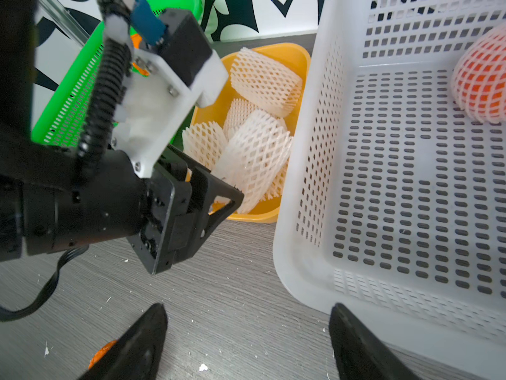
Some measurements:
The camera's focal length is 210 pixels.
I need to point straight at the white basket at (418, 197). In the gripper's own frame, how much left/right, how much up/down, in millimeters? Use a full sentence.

The alignment correction needed for the white basket at (418, 197) in the tool frame is 188mm right and 25mm down.

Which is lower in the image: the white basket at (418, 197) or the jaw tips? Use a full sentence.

In the image, the jaw tips appear lower than the white basket at (418, 197).

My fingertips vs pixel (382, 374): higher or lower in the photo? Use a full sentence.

In the photo, the fingertips appear higher than pixel (382, 374).

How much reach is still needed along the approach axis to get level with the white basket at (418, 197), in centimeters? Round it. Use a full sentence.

The forward distance from the fingertips along the tool axis to the white basket at (418, 197) is 15cm.

